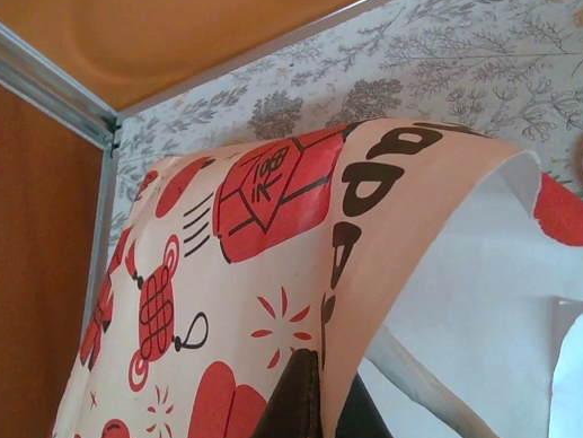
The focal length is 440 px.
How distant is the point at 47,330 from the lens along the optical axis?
44.8cm

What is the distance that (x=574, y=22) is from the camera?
0.322 meters

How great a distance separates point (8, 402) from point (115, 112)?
353 millimetres

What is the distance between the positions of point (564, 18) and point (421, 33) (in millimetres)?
112

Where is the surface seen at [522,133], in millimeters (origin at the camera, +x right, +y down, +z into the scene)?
(166, -61, 308)

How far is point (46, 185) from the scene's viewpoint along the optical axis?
499 millimetres

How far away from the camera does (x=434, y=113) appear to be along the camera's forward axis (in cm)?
34.7

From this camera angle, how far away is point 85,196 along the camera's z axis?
54.4 cm

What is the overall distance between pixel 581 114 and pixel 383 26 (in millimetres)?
194

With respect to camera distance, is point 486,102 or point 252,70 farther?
point 252,70

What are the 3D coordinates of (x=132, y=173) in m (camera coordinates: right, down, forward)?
(-0.173, -0.050, 0.487)

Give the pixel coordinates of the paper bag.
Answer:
[254, 209]

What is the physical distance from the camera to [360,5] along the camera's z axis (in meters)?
0.440

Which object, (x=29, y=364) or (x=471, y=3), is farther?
(x=29, y=364)

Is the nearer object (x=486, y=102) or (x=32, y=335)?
(x=486, y=102)

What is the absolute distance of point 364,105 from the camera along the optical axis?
0.381 metres

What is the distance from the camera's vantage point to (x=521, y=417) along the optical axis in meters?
0.181

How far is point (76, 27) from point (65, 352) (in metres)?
0.339
